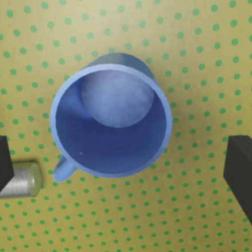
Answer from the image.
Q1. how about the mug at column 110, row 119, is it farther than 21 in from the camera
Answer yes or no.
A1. no

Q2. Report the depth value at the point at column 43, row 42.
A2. ~8.2 in

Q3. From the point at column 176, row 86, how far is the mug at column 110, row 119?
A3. ~2.7 in

